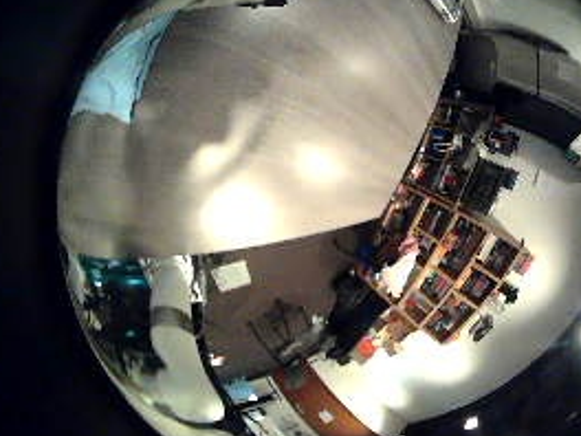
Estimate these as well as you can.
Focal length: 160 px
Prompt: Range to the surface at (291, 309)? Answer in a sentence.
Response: From the viewpoint of this photo, the surface at (291, 309) is 6.6 ft away.

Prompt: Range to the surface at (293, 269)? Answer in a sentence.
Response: From the viewpoint of this photo, the surface at (293, 269) is 5.4 ft away.

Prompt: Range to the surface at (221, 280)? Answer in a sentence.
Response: From the viewpoint of this photo, the surface at (221, 280) is 4.4 ft away.

